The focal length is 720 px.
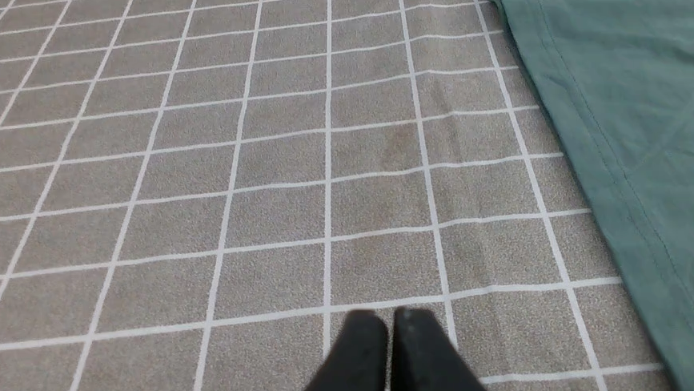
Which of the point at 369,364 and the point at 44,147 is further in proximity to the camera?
the point at 44,147

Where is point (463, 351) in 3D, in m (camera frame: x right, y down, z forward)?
(0.043, 0.058, 0.267)

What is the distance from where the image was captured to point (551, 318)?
0.273m

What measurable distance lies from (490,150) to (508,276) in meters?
0.082

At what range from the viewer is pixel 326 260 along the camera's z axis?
12.25 inches

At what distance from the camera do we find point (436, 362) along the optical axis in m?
0.095

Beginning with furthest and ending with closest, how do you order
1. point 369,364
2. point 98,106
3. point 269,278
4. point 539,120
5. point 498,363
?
1. point 98,106
2. point 539,120
3. point 269,278
4. point 498,363
5. point 369,364

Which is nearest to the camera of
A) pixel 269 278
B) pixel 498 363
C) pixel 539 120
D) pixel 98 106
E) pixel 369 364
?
pixel 369 364

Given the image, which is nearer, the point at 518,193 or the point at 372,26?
the point at 518,193

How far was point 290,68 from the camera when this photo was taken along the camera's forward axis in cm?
43.2

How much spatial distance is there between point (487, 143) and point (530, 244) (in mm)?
72

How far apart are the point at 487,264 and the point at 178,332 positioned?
12.8 centimetres

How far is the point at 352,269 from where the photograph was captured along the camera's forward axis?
0.306 m

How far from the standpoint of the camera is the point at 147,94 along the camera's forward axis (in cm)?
43.1

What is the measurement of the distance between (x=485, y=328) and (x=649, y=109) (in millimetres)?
159

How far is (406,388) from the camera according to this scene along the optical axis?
0.094m

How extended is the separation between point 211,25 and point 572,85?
24.2cm

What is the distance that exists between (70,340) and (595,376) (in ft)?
0.669

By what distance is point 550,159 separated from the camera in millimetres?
340

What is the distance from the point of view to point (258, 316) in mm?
294

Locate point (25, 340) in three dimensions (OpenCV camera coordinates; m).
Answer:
(-0.131, 0.059, 0.303)

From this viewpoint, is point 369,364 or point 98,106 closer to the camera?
point 369,364

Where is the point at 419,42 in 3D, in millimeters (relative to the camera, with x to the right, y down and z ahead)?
(44, -92, 433)
